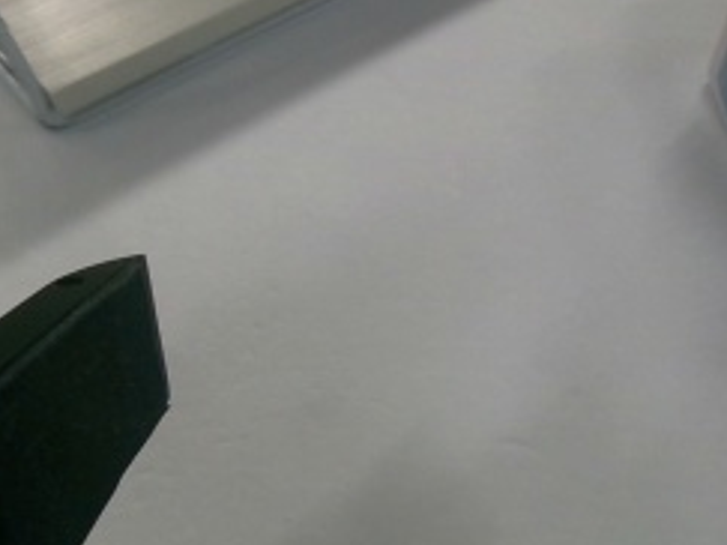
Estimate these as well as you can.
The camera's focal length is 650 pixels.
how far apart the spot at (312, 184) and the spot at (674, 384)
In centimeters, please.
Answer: around 11.6 cm
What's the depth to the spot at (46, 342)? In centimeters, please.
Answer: around 7.3 cm
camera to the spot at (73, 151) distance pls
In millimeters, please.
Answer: around 218 mm
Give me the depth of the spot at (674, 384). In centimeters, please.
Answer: around 14.9 cm
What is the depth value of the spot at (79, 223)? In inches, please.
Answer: around 7.8 in
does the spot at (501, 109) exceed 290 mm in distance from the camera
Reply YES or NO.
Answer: NO
